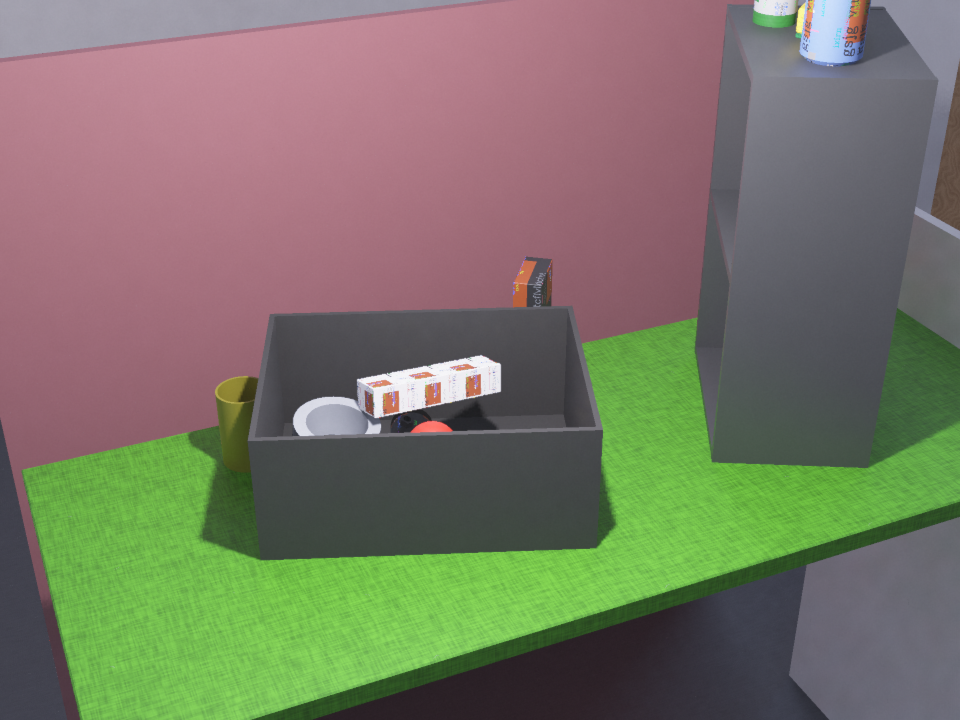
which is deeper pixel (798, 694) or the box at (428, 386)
Pixel (798, 694) is deeper.

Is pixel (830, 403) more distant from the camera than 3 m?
No

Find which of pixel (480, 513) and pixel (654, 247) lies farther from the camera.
Pixel (654, 247).

